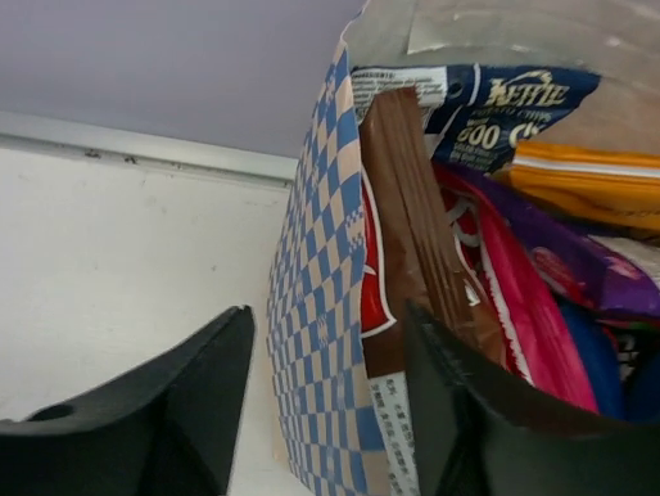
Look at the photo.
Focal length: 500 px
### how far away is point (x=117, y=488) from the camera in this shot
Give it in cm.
That's 6.8 centimetres.

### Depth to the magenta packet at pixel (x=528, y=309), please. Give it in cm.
I'd estimate 19.6 centimetres.

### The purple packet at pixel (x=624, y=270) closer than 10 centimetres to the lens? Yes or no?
no

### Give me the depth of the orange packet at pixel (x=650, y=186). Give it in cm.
Roughly 21.2 centimetres from the viewpoint.

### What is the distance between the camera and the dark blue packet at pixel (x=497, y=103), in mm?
Depth: 237 millimetres.

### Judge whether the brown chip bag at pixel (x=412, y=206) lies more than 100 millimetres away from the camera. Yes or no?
yes

